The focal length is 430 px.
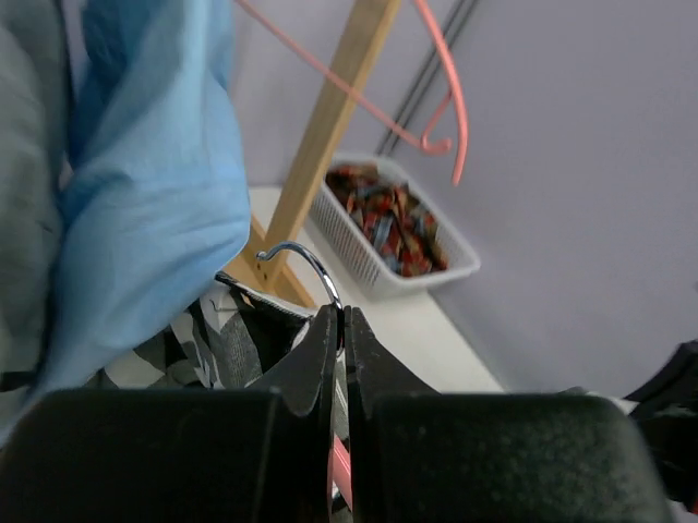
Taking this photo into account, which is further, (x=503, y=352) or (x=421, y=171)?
(x=421, y=171)

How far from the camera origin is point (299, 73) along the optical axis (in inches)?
28.48

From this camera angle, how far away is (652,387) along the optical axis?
30.7 cm

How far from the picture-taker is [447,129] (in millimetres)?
868

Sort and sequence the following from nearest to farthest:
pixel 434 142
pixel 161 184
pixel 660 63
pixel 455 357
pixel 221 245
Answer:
1. pixel 161 184
2. pixel 221 245
3. pixel 660 63
4. pixel 455 357
5. pixel 434 142

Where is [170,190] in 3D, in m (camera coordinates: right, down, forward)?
(-0.085, -0.036, 0.200)

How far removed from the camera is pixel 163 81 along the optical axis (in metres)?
0.192

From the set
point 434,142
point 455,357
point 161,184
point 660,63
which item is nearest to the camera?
point 161,184

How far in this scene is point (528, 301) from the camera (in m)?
0.790

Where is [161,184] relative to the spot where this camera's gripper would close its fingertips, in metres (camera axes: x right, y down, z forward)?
(-0.086, -0.057, 0.048)

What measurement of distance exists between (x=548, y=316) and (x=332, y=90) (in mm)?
556

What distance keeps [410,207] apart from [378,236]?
0.129 meters

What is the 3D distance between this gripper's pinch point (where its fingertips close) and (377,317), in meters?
0.613

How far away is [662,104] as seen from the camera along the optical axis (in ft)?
1.977

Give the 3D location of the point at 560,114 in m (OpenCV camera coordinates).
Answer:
(0.351, -0.252, 0.706)

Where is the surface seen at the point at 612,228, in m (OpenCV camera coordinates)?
(0.417, -0.059, 0.672)

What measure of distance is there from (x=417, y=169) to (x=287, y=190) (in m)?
0.445

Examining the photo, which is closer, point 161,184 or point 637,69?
point 161,184

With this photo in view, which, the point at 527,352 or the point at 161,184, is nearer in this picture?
the point at 161,184

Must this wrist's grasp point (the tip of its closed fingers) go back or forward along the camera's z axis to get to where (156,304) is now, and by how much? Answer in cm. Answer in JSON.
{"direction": "forward", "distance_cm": 6.1}

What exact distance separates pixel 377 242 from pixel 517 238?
0.889ft

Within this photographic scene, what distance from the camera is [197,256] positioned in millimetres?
214

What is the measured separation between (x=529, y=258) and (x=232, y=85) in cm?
59.4

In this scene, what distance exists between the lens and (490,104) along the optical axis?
0.793 m

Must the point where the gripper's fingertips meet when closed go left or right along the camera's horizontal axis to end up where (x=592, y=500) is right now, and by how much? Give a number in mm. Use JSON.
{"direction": "right", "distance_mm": 19}

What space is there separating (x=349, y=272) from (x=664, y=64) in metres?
0.572

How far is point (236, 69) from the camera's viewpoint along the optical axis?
650 mm
